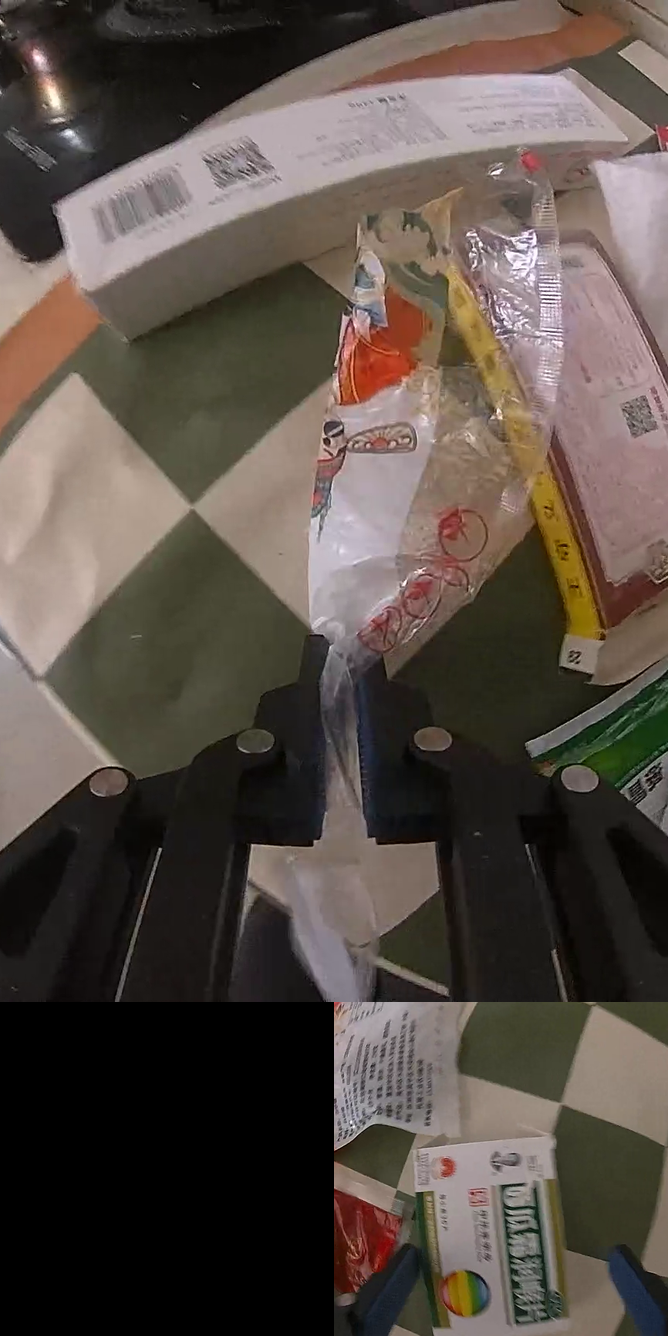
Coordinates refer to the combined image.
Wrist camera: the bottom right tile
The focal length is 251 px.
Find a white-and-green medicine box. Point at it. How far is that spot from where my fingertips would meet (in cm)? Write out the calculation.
Where the fingertips would meet: pixel (516, 1245), depth ≈ 12.9 cm
White-and-green medicine box: pixel (495, 1238), depth ≈ 10.5 cm
Ahead = object depth − fingertip depth = 10.5 − 12.9 = -2.4 cm
Right of the fingertips ≈ -0.9 cm
Down from the fingertips ≈ -1.0 cm
Straight-line distance = √(ahead² + right² + down²) = √((-2.4)² + (-0.9)² + (-1.0)²) = 2.8 cm
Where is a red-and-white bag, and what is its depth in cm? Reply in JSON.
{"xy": [365, 1063], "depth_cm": 11.5}
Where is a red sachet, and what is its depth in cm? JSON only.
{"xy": [360, 1234], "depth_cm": 12.3}
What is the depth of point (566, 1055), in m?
0.14
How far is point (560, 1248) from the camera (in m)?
0.11
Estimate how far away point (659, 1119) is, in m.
0.14
